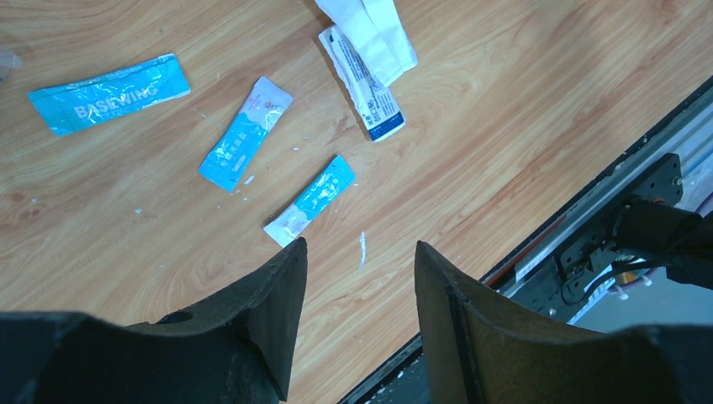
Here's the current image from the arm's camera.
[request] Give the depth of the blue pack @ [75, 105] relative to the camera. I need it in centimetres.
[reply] 19.8 centimetres or so.
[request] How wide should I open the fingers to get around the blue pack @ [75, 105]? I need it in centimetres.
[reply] Approximately 2.3 centimetres.
